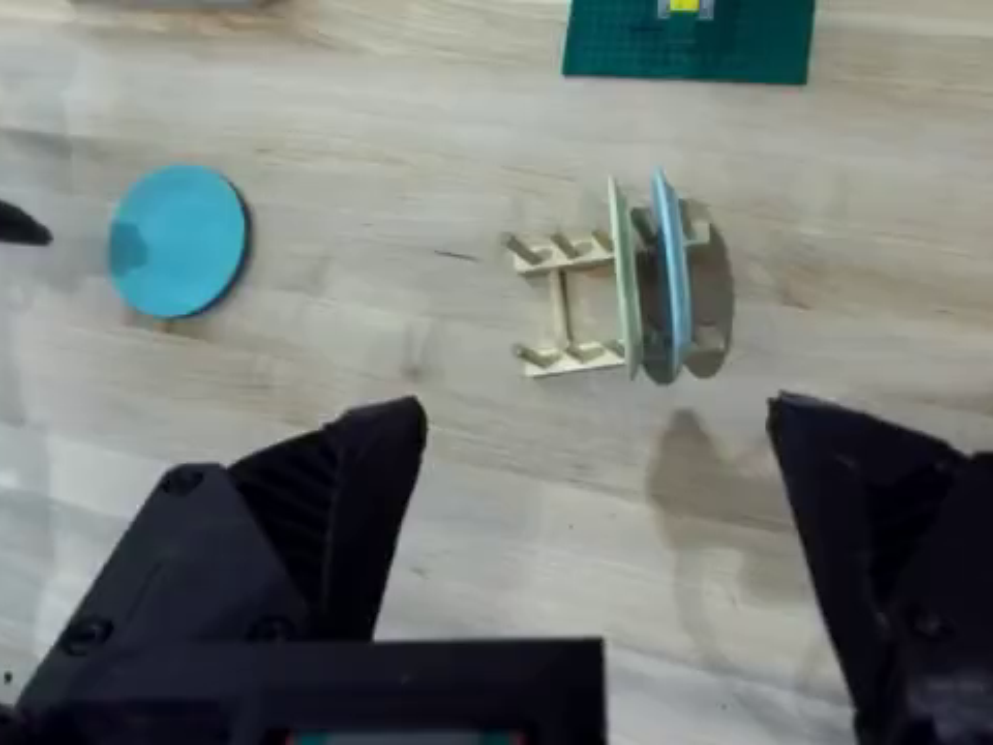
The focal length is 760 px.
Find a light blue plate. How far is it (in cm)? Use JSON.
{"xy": [181, 220], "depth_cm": 55.9}
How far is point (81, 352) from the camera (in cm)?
57.1
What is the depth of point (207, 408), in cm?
54.3
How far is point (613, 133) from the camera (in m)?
0.500
